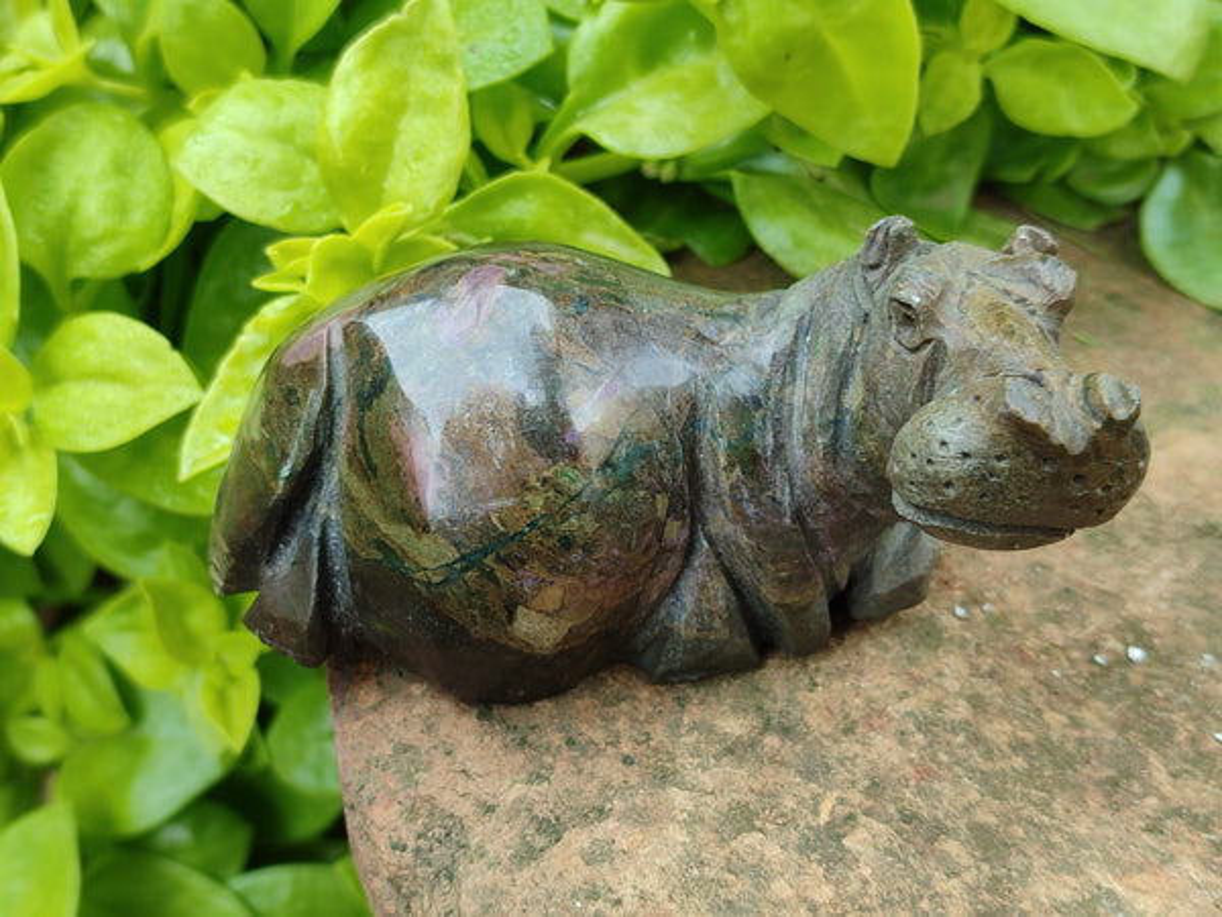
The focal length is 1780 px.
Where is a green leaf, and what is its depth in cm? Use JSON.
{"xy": [546, 219], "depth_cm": 26.3}
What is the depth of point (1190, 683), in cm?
25.0
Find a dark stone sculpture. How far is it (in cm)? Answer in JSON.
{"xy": [652, 455], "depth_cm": 22.5}
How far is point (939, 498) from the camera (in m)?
0.207
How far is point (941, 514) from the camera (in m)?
0.210
